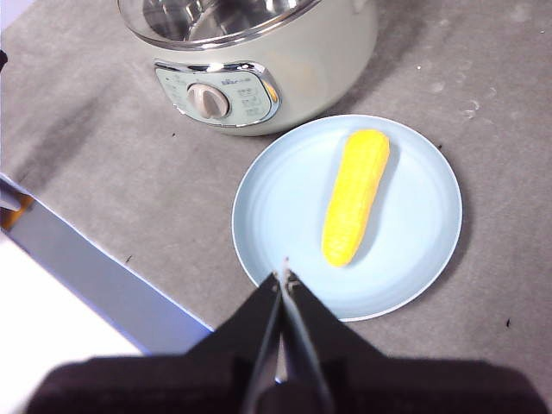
does the camera sit more than 0.9 m from the spot at column 99, row 180
Answer:
nope
does the camera sit more than 0.2 m from the spot at column 435, row 73
Answer:
yep
does the camera sit more than 0.1 m from the spot at column 325, row 256
Answer:
yep
does the camera sit more than 0.4 m from the spot at column 98, row 19
Answer:
yep
does the camera sit more than 0.2 m from the spot at column 419, row 283
Answer:
yep
does the camera sit more than 0.53 m from the spot at column 118, row 260
Answer:
nope
Depth reading at the spot at column 389, row 44? Tell me briefly.
Answer:
Along the camera's viewing axis, the spot at column 389, row 44 is 0.447 m out.
